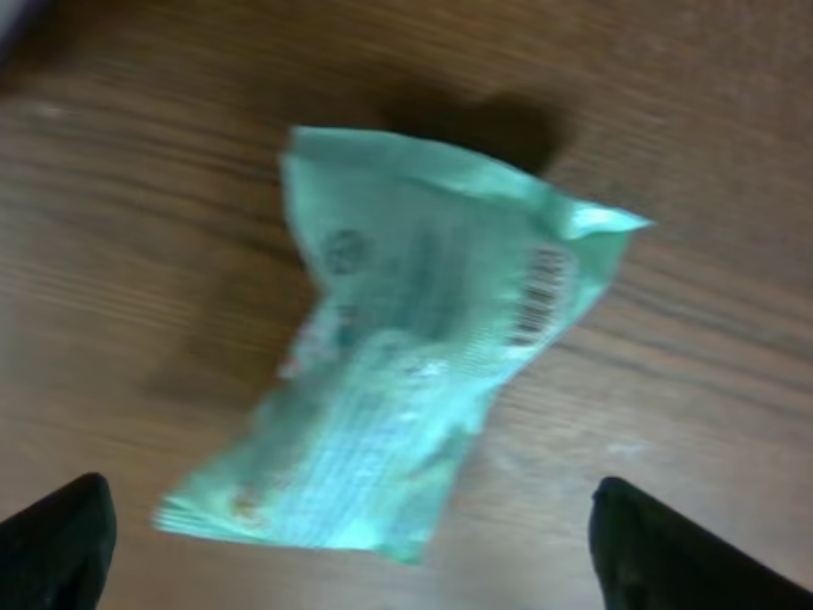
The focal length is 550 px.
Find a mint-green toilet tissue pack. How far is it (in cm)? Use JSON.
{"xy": [464, 260], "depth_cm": 11.4}
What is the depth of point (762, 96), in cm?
13.8
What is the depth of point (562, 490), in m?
0.186
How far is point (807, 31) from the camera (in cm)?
13.2
